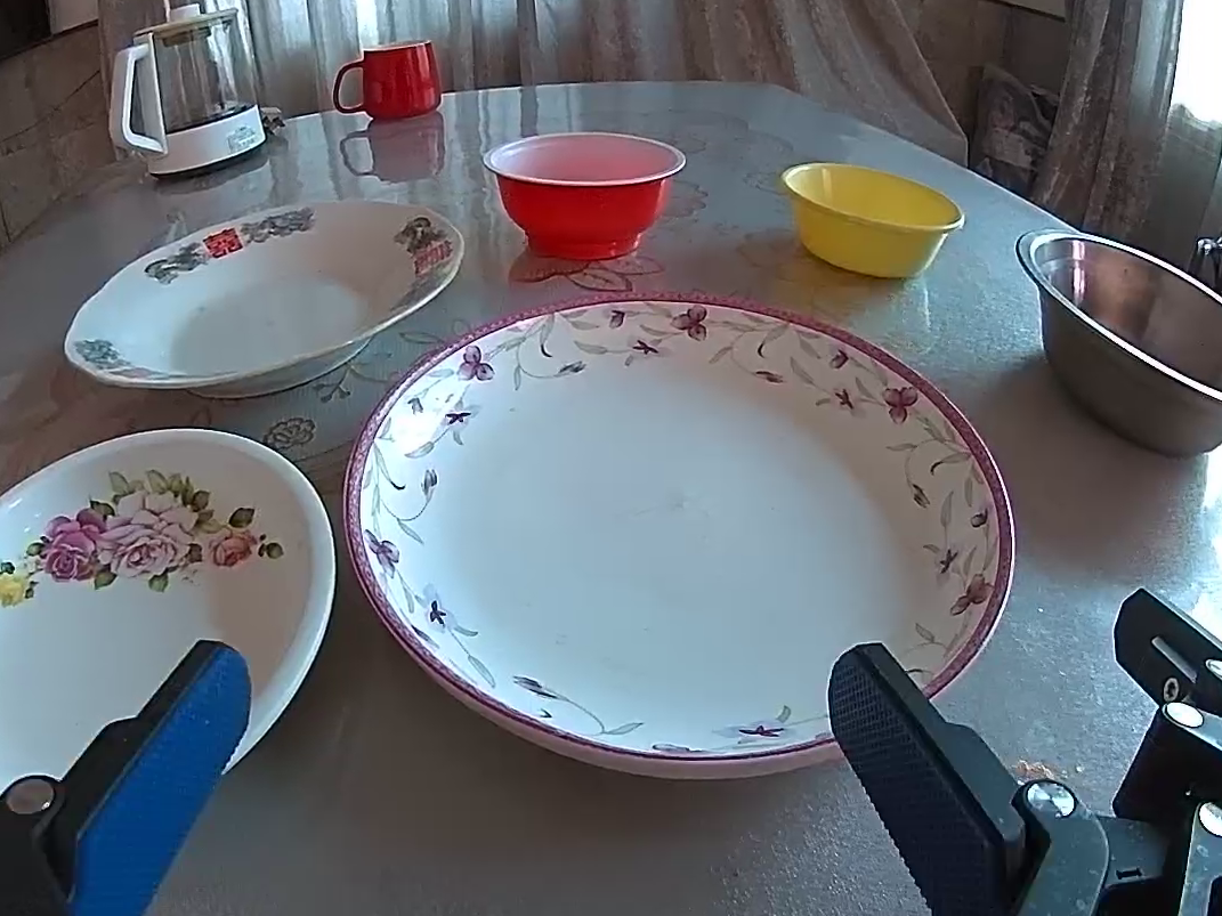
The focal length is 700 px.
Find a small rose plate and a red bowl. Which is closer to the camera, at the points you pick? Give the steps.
Small rose plate: at (111, 602), depth ≈ 18.7 cm
Red bowl: at (584, 192), depth ≈ 33.4 cm
Comparison: 18.7 < 33.4
Closer to the camera: small rose plate
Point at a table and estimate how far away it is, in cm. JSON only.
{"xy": [430, 876], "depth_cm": 13.3}
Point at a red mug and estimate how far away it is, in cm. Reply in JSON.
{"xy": [390, 80], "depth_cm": 68.7}
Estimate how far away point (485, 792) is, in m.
0.150
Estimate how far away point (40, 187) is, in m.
1.639
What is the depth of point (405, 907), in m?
0.126
